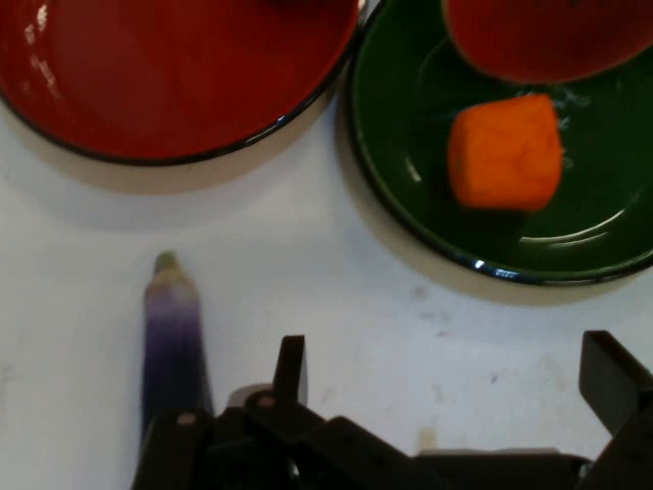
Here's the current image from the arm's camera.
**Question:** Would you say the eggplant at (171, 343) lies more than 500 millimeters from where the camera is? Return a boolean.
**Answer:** False

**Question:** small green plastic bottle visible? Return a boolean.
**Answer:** False

